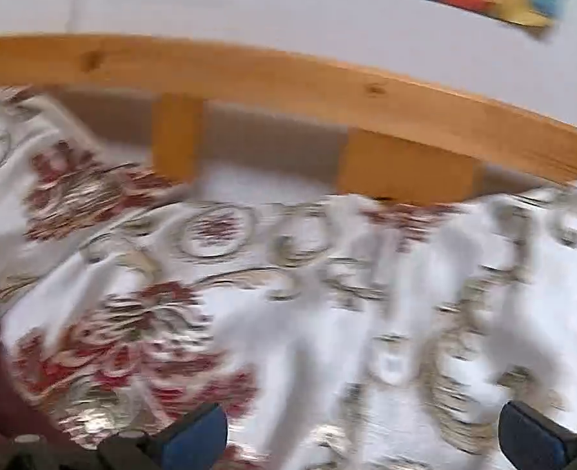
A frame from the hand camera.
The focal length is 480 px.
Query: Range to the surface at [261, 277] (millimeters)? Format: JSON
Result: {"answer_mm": 324}
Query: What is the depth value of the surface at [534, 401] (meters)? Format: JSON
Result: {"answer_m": 0.195}
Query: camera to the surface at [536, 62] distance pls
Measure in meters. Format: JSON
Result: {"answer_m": 0.414}
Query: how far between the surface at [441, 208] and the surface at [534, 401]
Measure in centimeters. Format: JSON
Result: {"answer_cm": 19.0}
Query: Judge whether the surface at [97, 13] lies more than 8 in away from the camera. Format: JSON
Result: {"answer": true}
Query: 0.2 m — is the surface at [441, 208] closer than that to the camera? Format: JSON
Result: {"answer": false}
